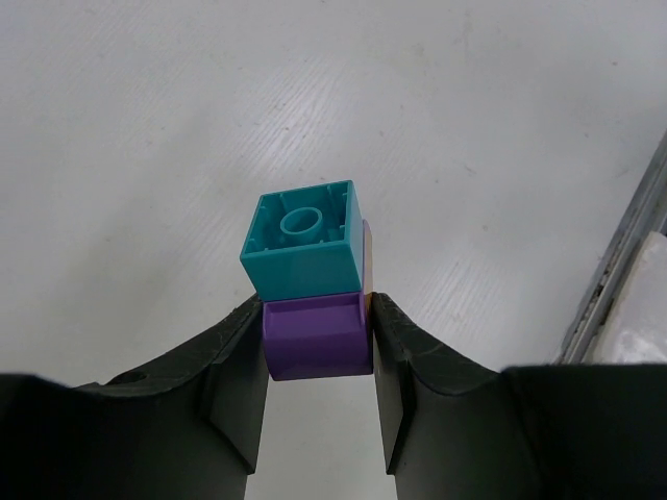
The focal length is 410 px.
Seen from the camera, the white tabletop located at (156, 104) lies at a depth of 322 millimetres.
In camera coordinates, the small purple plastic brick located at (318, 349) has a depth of 119 millimetres.
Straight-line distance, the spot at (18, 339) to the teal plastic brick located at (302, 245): 280 millimetres.
